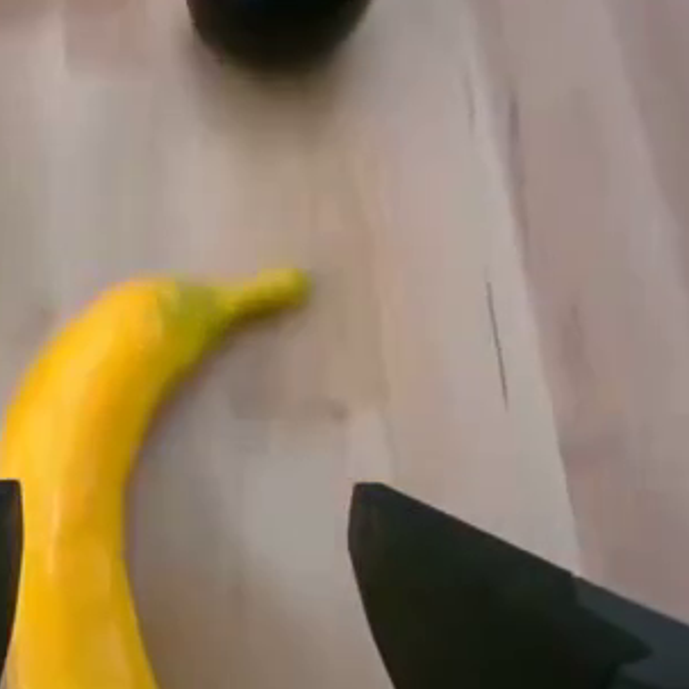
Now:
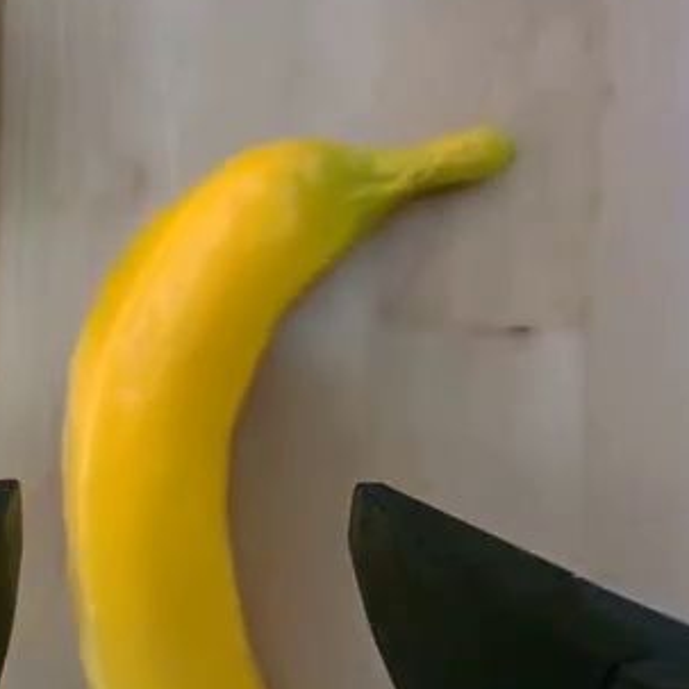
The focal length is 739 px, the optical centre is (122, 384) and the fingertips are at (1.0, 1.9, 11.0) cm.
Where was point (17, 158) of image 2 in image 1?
out of view
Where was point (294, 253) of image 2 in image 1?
[162, 358]
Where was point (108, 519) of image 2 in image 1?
[35, 566]
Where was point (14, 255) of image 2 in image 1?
out of view
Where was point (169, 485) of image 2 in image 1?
[74, 531]
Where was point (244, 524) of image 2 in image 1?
[139, 580]
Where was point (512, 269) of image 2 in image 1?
[323, 368]
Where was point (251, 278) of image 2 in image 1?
[132, 377]
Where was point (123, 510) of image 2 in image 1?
[39, 553]
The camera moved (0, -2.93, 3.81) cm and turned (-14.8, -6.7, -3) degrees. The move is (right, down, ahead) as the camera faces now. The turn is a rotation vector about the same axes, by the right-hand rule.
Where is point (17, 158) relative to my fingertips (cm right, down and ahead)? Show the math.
Same point in image 1: out of view, so can't triangulate
Estimated depth ~ 17.4 cm
Right of the camera = (x - centre x) * depth / focal length = (17 - 122) * 17.4 / 739 = -2.5 cm
Down from the camera = (y - centre y) * depth / focal length = (158 - 384) * 17.4 / 739 = -5.3 cm
Offset = (right, down, depth) - fingertips = (-2.5, -5.3, 17.4) - (1.0, 1.9, 11.0) = (-3.5, -7.2, 6.4) cm
Between the fingers? no
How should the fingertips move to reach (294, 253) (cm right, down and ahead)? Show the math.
Same point in image 1: (162, 358)
Lens distortion: small
With the camera's turn undone = (162, 358) rotated by (14.8, 6.7, 3) degrees = (260, 163)
Shift in y = 163 - 253 = -90 px
Pixels from centre = 163 - 384 = -221 px
Depth = (focal length * move down - pixels from centre * move ahead) / shift = (739 * (-2.93) - (-221) * 3.81) / (-90) = (-2165.27 - (-842.01)) / (-90) = -1323.26 / (-90) = 14.7 cm
Right of the camera = (x - centre x) * depth / focal length = (294 - 122) * 14.7 / 739 = 3.4 cm
Down from the camera = (y - centre y) * depth / focal length = (253 - 384) * 14.7 / 739 = -2.6 cm
Offset = (right, down, depth) - fingertips = (3.4, -2.6, 14.7) - (1.0, 1.9, 11.0) = (2.4, -4.5, 3.7) cm
Between the fingers? no
